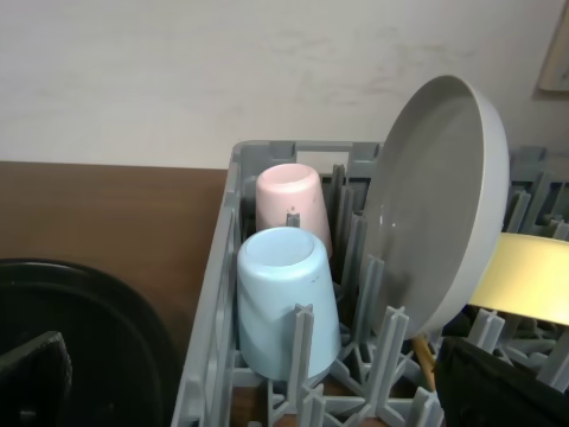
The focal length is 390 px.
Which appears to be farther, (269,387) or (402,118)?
(402,118)

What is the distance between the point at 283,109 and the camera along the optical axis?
0.58 metres

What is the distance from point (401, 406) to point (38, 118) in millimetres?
642

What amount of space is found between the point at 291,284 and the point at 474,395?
14.9 cm

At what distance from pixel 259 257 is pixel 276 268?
1.6 cm

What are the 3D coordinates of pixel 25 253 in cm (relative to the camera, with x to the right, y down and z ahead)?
(-28.6, 4.4, 39.9)

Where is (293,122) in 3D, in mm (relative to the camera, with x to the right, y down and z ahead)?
(12, -139, 593)

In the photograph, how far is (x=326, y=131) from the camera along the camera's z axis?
60.0cm

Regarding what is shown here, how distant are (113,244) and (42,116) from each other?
0.32m

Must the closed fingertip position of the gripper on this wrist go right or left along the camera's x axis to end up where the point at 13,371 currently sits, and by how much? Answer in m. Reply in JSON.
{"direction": "left", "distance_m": 0.044}

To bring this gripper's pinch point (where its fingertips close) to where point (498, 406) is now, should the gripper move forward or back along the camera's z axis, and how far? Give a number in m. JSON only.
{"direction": "back", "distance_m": 0.019}

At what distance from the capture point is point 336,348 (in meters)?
0.27

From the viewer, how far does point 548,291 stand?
21.8 cm

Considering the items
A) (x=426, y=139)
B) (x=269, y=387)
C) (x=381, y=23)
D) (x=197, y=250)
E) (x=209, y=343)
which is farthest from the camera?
(x=381, y=23)

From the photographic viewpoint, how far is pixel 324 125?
59.6 cm

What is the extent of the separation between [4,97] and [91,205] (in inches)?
10.52

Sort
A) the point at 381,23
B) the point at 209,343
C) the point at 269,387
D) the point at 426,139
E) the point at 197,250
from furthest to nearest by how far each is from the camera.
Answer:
1. the point at 381,23
2. the point at 197,250
3. the point at 426,139
4. the point at 269,387
5. the point at 209,343

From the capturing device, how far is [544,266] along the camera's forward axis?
0.22m

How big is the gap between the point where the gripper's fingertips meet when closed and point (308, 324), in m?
0.13

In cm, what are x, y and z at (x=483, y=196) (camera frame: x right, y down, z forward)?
(9.6, -0.8, 19.6)

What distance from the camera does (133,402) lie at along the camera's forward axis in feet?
0.84

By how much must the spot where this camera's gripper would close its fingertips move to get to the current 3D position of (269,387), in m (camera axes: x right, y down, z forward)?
(-0.002, 0.083, 0.167)

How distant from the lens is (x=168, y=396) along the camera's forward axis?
0.815 ft

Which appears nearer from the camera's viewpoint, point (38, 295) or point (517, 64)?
point (38, 295)

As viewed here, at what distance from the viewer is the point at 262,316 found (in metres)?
0.24

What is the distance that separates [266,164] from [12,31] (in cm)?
43.6

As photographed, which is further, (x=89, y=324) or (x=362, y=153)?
(x=362, y=153)
